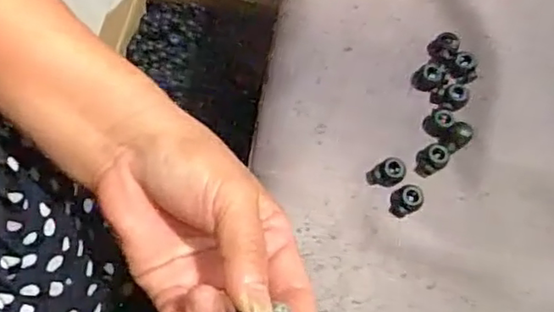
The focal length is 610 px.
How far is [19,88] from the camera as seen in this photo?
294 mm

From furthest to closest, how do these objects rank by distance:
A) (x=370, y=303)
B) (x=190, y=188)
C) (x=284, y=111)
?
(x=284, y=111), (x=370, y=303), (x=190, y=188)

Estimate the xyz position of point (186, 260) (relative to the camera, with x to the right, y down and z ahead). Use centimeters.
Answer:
(-4.4, 5.1, 29.7)

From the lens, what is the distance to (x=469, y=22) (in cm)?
40.3

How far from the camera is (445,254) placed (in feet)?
1.148

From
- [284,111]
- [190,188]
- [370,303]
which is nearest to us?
[190,188]

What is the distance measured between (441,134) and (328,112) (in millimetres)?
70

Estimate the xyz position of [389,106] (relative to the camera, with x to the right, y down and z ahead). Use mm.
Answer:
(70, -31, 382)

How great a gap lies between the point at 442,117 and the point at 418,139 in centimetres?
2.0

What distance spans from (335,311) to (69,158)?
164 millimetres

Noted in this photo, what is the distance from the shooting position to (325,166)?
36.4cm

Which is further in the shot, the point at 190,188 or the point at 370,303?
the point at 370,303

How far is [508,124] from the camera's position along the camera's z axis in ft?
1.240

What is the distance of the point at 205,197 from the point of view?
0.873ft

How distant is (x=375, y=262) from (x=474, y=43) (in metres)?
0.159

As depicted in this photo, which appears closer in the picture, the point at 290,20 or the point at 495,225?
the point at 495,225

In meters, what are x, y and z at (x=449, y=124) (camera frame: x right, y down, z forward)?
(0.105, -0.019, 0.376)

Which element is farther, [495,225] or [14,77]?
[495,225]

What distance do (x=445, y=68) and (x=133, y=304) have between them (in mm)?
248

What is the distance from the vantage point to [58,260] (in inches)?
12.37

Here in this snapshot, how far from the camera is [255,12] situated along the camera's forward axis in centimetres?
82.3

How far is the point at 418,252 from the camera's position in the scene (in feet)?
1.149

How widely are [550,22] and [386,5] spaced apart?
110mm
